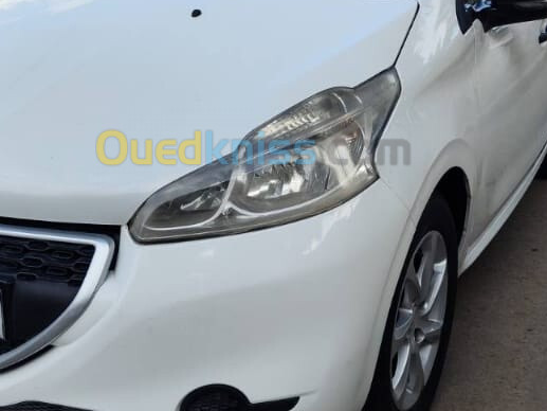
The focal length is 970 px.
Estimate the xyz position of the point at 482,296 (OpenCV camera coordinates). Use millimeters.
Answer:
(787, 337, 3703)

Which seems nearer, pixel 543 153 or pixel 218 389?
pixel 218 389

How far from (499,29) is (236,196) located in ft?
4.80

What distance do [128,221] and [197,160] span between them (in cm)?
20

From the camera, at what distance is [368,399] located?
2.40 m

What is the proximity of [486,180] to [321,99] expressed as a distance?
97 cm

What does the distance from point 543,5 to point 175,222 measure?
1.60m

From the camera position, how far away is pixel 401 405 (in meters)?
2.59

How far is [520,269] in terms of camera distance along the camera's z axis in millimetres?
3980

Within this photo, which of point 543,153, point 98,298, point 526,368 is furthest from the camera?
point 543,153

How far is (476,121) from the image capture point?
9.35ft

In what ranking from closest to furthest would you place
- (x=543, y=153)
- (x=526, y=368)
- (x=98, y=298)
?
(x=98, y=298) → (x=526, y=368) → (x=543, y=153)

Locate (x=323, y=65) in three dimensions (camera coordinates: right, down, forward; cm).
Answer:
(12, -33, 230)

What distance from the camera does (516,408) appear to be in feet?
9.61

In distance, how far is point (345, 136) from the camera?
2219 mm

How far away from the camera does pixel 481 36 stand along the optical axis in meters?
2.96

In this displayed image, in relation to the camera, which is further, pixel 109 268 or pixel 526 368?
pixel 526 368

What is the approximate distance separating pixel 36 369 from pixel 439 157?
1.12 metres

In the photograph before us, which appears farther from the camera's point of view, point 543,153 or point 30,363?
point 543,153

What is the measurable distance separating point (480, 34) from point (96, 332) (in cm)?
158

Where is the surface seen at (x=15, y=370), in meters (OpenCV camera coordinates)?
(-0.55, 0.35, 2.09)

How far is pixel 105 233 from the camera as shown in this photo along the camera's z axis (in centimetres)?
203

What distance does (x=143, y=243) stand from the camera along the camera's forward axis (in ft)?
6.60
